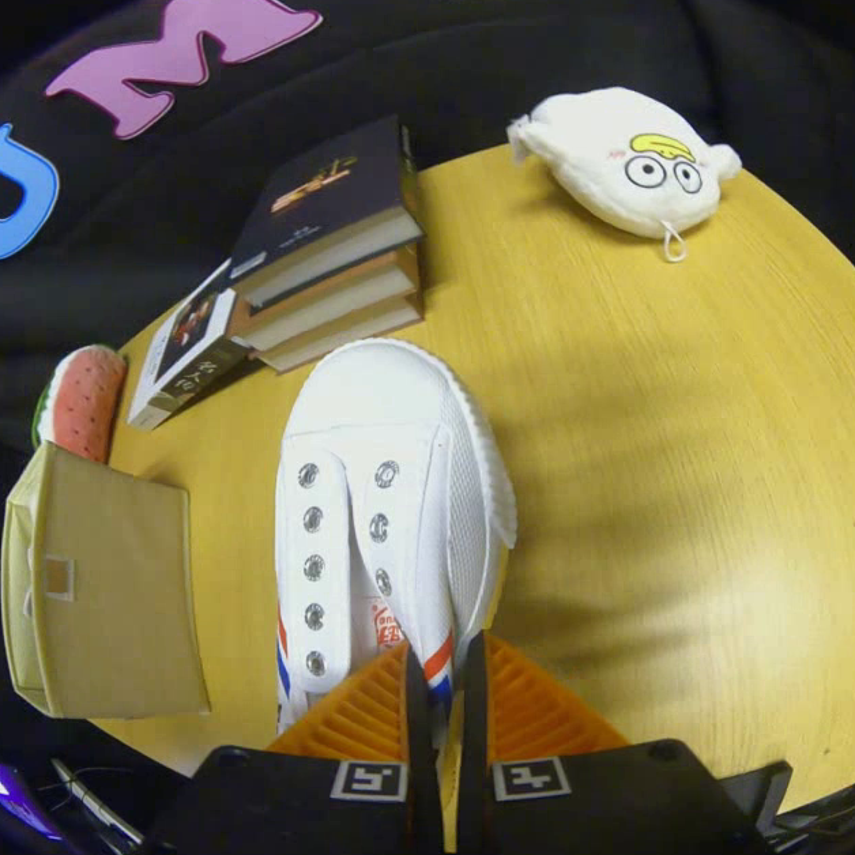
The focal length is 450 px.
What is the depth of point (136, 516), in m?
0.35
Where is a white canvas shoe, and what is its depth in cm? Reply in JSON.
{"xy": [384, 504], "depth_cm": 13.8}
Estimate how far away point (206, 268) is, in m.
0.66
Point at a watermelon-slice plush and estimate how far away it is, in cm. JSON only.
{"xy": [81, 399], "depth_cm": 52.1}
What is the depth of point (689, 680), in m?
0.20
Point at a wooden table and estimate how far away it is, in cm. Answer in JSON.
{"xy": [726, 504], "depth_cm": 22.6}
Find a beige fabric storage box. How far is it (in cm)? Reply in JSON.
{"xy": [106, 587], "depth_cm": 28.7}
